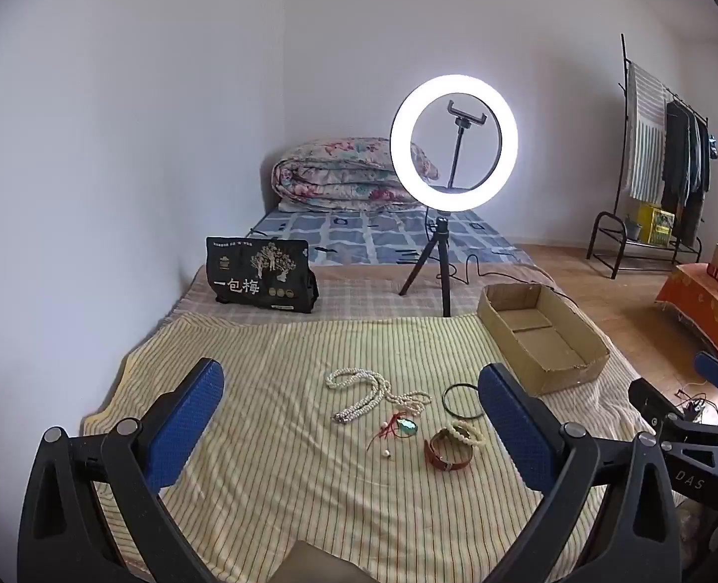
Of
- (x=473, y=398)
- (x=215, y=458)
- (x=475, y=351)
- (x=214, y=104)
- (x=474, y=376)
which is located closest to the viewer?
(x=215, y=458)

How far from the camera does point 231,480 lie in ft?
0.952

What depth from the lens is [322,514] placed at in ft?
0.883

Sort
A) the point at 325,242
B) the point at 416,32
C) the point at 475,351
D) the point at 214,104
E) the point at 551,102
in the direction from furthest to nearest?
the point at 551,102, the point at 416,32, the point at 325,242, the point at 214,104, the point at 475,351

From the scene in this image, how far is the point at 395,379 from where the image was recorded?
0.456 m

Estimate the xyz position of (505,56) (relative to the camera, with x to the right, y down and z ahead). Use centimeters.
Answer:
(92.9, -142.4, 131.1)

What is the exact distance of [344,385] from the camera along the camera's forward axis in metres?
0.438

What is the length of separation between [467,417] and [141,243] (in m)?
0.634

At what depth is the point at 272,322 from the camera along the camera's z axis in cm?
57.7

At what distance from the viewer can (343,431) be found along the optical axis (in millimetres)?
371

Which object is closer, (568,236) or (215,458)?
(215,458)

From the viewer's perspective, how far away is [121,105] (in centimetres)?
33.2

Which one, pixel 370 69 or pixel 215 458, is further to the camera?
pixel 370 69

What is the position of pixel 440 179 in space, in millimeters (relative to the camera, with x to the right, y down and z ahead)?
(511, -688, 1759)

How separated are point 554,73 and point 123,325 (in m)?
2.445

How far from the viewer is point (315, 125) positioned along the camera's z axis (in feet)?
5.140

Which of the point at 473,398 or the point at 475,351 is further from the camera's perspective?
the point at 475,351

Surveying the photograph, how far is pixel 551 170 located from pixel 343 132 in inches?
56.06

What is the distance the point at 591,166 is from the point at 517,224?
79.3cm

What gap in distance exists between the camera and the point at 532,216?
1.864 meters

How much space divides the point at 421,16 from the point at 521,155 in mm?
1083

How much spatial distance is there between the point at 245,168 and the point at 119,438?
45.64 inches

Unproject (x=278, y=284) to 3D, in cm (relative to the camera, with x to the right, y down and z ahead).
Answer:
(-16.0, -1.3, 59.3)
